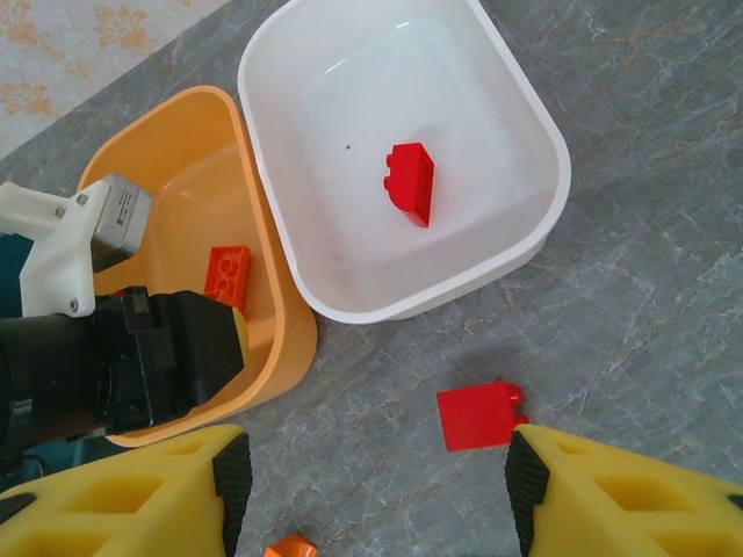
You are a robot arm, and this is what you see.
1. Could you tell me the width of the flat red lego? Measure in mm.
approx. 42mm
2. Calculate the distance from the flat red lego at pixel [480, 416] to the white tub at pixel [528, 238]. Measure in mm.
approx. 96mm
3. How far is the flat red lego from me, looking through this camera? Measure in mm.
approx. 239mm
